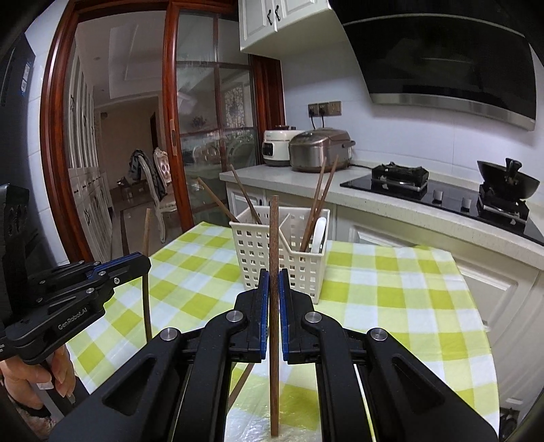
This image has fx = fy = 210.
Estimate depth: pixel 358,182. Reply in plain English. The image puts pixel 358,182 at a depth of 0.72 m.
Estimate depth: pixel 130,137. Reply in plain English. The image puts pixel 130,137 at a depth of 3.94 m.
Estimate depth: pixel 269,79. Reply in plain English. The image puts pixel 269,79 at a depth of 1.33 m.
